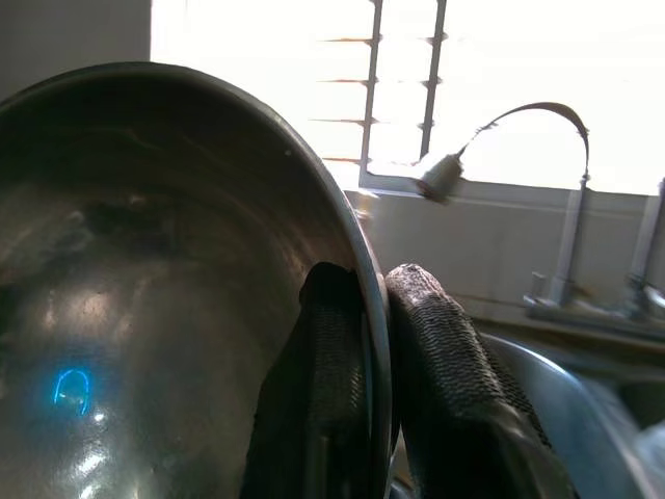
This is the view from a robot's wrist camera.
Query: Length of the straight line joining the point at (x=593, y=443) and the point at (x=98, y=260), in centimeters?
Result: 47.7 cm
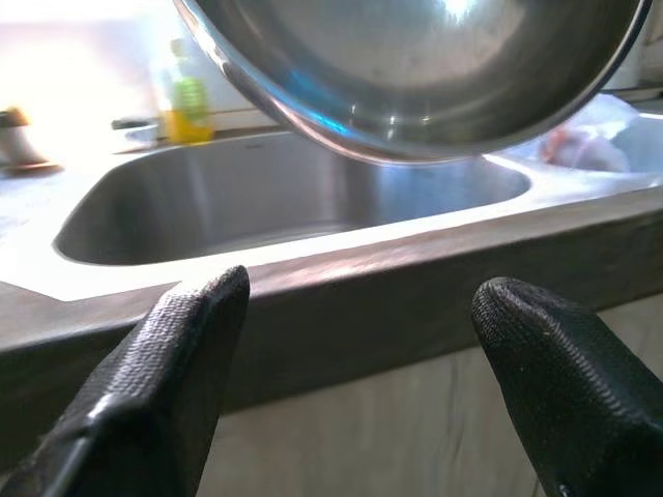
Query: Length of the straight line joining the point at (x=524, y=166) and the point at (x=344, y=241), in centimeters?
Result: 30.8 cm
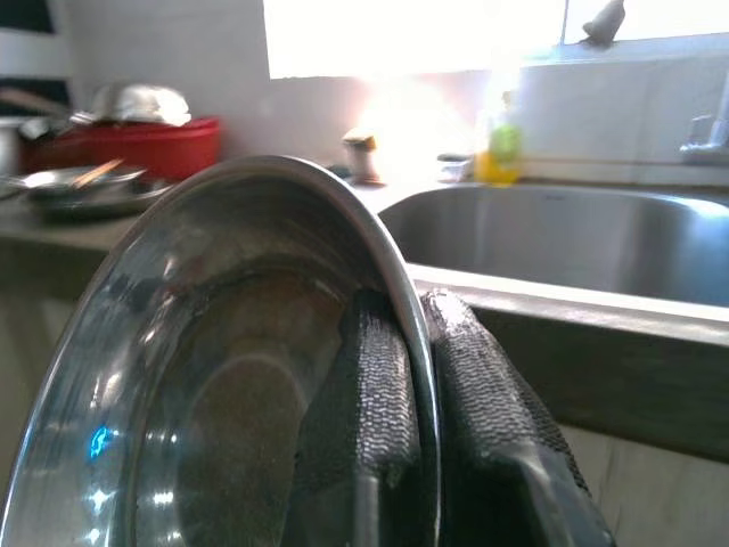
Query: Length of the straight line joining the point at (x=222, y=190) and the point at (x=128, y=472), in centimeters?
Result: 10.9 cm
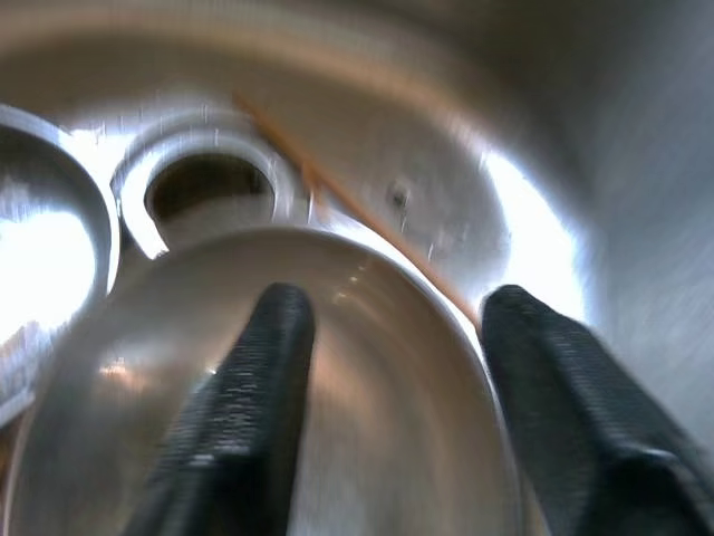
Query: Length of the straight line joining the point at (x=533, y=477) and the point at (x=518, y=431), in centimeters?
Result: 0.8 cm
